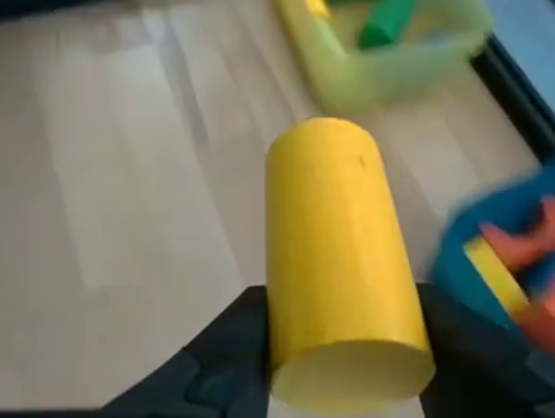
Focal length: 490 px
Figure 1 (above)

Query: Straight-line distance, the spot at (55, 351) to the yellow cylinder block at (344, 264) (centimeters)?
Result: 25.5 centimetres
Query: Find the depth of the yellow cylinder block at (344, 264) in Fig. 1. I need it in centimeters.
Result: 8.8 centimetres
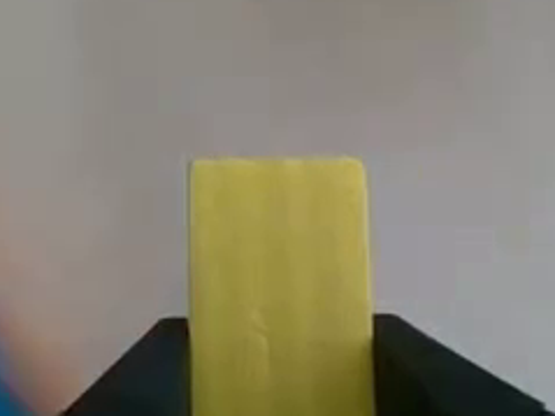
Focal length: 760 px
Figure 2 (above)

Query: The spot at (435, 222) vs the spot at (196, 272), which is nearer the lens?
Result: The spot at (196, 272)
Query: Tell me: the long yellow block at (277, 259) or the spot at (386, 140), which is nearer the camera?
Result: The long yellow block at (277, 259)
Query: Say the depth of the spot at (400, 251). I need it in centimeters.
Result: 22.0 centimetres
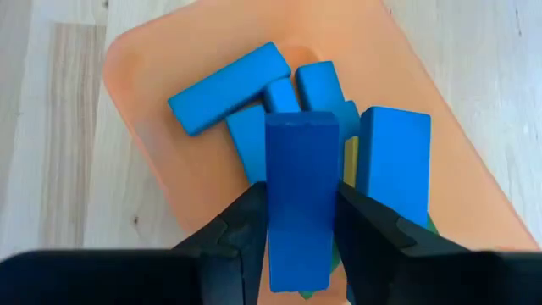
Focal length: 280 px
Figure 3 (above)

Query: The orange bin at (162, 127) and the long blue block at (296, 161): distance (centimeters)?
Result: 11.5 centimetres
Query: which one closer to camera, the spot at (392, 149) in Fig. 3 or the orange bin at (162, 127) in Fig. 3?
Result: The spot at (392, 149) in Fig. 3
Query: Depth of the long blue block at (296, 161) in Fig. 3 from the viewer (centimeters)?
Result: 9.2 centimetres
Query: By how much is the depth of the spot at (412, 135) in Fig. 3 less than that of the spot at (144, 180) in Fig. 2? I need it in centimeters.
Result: 9.5 centimetres
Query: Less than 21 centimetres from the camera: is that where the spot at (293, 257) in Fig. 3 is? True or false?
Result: True
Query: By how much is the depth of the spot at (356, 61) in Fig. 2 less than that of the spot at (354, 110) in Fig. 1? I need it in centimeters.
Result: 14.9 centimetres
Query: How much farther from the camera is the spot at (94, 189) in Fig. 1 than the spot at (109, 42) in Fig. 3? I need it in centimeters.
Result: 16.0 centimetres
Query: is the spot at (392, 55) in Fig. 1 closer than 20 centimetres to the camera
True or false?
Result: False
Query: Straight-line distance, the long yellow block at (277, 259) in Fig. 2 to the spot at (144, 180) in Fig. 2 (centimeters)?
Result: 13.0 centimetres
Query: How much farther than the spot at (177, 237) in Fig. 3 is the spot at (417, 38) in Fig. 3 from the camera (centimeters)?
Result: 3.5 centimetres
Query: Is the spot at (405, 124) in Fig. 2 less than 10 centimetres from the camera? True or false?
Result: False
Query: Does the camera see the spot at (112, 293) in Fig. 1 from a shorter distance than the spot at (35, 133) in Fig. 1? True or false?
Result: True
